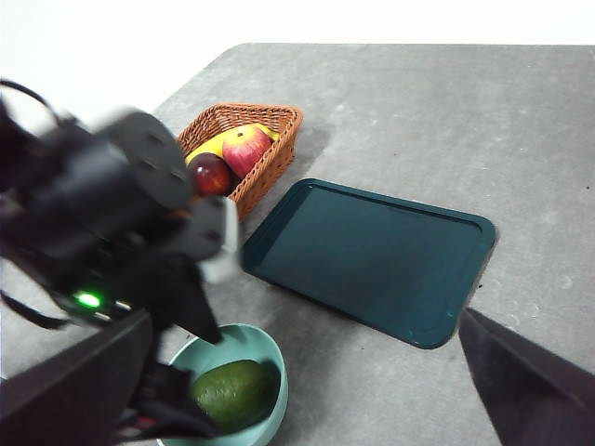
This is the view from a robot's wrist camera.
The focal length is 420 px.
Prompt: how far to the bowl seen at (269, 373) from the fingertips
In mm, please.
Response: approx. 277 millimetres

Prompt: How far do the arm's fingertips sit from the dark flat tray seen at (373, 261) in mm?
Response: approx. 347 millimetres

